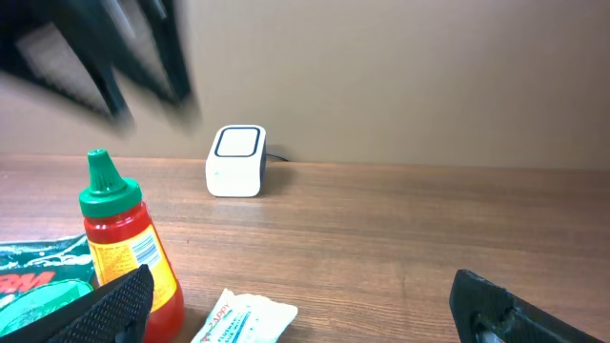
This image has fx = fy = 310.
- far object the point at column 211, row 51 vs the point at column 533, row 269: The point at column 211, row 51
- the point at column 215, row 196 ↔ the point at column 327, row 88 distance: 280 millimeters
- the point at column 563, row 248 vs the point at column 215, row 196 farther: The point at column 215, row 196
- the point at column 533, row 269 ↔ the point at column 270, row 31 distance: 519 millimeters
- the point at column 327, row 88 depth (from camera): 574 millimeters
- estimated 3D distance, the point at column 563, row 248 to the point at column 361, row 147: 344 millimeters
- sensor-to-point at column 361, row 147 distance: 616 millimeters
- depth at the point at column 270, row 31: 544 millimeters
